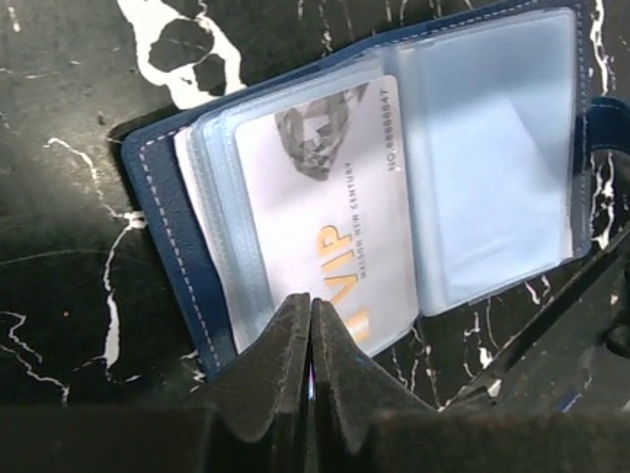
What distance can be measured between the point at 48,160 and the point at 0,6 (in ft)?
0.10

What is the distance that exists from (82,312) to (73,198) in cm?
2.8

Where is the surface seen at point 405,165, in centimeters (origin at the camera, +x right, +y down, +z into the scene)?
(2.8, -2.2, 17.7)

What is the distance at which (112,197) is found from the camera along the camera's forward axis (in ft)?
0.45

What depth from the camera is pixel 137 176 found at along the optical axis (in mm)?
134

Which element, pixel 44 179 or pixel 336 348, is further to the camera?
pixel 44 179

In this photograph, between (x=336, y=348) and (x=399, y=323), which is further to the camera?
(x=399, y=323)

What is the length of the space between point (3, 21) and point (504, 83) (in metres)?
0.14

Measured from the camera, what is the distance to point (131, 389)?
0.15 meters

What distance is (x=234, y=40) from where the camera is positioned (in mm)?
146

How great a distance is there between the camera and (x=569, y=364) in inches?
12.80

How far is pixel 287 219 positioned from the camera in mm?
156

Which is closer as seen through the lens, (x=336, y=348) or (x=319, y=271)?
(x=336, y=348)

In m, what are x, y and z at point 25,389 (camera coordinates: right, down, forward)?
(-0.069, 0.037, 0.135)

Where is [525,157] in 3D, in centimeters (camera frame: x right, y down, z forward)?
(7.4, -2.7, 19.9)

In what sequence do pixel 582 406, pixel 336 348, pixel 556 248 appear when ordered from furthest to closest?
pixel 582 406 → pixel 556 248 → pixel 336 348

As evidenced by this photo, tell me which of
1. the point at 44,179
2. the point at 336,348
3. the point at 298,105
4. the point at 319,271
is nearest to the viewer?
the point at 336,348

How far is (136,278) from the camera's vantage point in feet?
0.48

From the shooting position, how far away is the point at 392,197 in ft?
0.58

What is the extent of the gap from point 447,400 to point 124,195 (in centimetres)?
17.5

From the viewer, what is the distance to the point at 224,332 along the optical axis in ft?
0.52

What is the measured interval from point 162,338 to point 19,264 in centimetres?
4.3

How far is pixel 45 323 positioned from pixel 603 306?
0.31 metres
